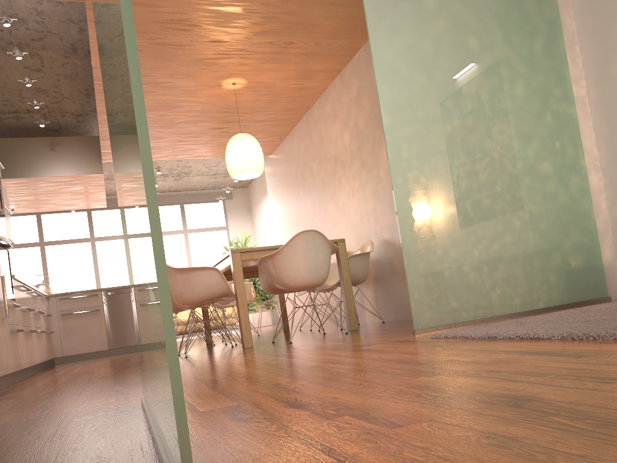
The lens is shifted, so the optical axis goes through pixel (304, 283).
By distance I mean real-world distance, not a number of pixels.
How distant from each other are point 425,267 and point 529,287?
796 mm

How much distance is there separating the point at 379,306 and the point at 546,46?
2.90 meters

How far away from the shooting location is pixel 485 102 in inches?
139

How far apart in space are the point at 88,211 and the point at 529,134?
34.0 ft

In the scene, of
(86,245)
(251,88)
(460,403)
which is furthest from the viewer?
(86,245)

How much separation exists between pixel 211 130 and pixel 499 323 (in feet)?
17.6

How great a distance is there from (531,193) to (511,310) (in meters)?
0.81

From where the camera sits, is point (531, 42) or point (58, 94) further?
point (58, 94)

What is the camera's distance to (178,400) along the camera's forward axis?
2.23ft

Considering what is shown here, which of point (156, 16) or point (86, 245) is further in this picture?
point (86, 245)

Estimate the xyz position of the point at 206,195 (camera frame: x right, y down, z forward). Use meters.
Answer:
(-2.33, -2.09, 12.68)

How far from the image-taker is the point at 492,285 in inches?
134

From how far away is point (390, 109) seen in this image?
3.28 meters

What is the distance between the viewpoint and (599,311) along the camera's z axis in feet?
8.69

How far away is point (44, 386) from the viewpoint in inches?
134

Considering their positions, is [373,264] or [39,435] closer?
[39,435]

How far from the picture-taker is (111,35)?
38.8 inches

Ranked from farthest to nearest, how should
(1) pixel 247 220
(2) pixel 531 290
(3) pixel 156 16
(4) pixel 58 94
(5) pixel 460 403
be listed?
1. (1) pixel 247 220
2. (4) pixel 58 94
3. (3) pixel 156 16
4. (2) pixel 531 290
5. (5) pixel 460 403

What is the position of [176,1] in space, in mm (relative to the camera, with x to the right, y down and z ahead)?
(-1012, -2222, 4197)

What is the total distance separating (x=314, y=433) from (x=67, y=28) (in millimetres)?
5710

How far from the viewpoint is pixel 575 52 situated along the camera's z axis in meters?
3.89

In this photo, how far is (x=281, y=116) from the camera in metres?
6.98

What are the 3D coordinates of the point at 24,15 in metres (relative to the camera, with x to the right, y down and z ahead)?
(-2.67, -2.55, 5.07)
